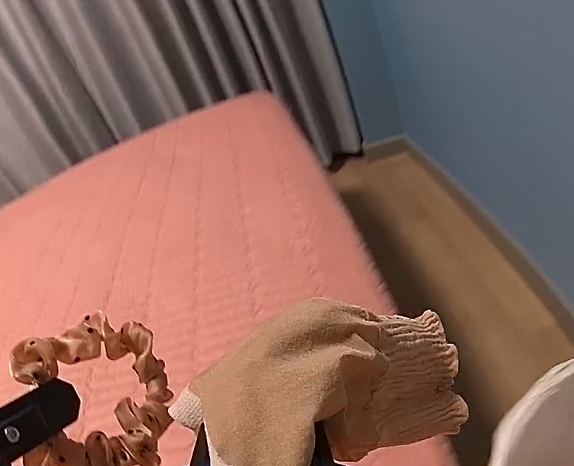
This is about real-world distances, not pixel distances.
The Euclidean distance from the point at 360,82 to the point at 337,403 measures 168 cm.
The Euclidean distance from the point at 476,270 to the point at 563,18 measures 71 cm.
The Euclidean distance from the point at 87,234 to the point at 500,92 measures 91 cm.
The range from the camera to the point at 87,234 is 75 cm.
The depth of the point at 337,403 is 10 cm.
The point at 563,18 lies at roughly 58 cm from the camera.
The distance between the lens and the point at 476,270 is 111 cm.
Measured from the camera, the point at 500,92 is 90 cm away.
